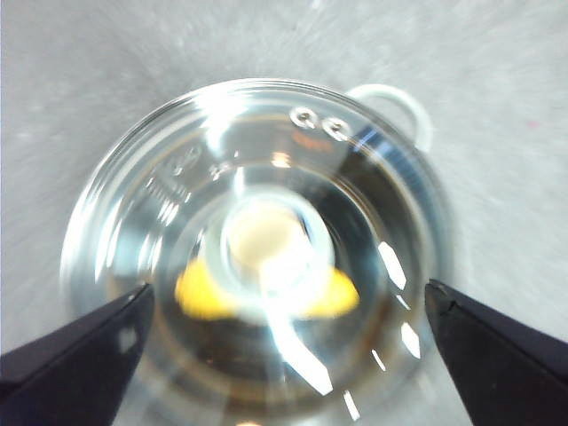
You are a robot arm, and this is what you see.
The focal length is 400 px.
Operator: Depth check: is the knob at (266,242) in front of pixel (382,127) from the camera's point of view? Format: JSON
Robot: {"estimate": true}
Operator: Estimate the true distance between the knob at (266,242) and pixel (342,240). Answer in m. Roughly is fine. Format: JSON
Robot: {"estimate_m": 0.17}
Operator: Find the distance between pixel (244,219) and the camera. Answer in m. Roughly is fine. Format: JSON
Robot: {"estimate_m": 0.20}
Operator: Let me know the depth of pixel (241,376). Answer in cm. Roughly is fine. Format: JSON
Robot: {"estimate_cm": 32}
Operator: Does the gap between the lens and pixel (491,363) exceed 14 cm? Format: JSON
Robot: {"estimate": false}
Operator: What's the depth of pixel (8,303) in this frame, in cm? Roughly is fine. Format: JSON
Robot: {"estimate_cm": 37}
